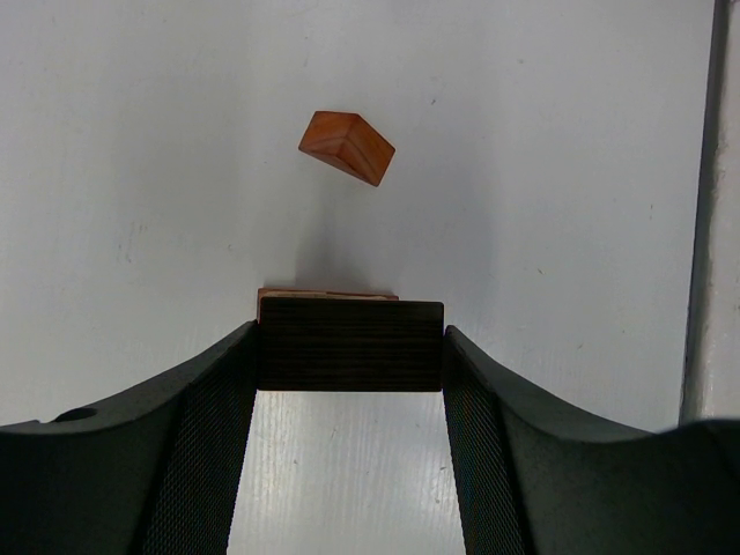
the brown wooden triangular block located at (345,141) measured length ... 5.9 cm
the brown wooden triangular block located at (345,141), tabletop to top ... 2.9 cm
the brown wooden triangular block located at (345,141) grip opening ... 3.4 cm
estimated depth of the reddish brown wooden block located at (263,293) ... 28.6 cm
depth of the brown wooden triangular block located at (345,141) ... 27.5 cm
